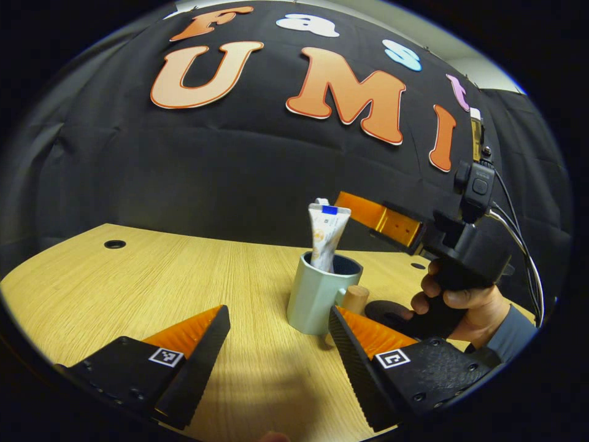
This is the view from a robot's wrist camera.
* **the pale green ceramic cup @ (313, 301) depth estimate:** 21 cm
* **distance the pale green ceramic cup @ (313, 301) to the point at (280, 102):** 50 cm
* **farther from camera (the point at (392, 124) vs the point at (164, 310)):** The point at (392, 124)
* **distance from camera to the point at (304, 271):** 22 cm
* **camera range to the point at (291, 259):** 49 cm
* **the point at (341, 116) observed depth:** 46 cm
* **the point at (197, 279) distance from viewpoint:** 31 cm
* **depth of the point at (280, 102):** 42 cm
